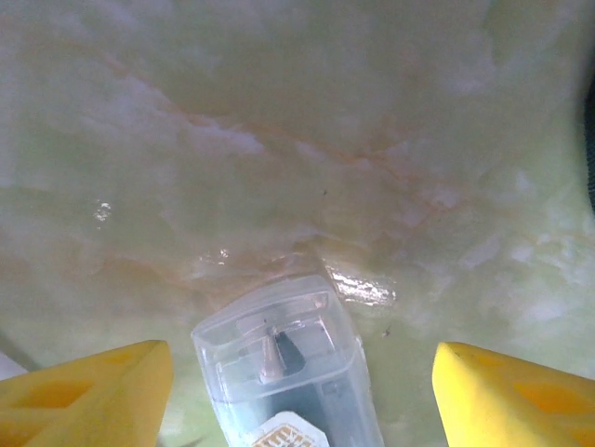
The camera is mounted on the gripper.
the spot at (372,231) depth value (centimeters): 10.4
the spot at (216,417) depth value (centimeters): 12.3
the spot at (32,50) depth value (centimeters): 7.7
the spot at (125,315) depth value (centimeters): 10.4
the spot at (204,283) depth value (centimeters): 10.3
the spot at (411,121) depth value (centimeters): 9.3
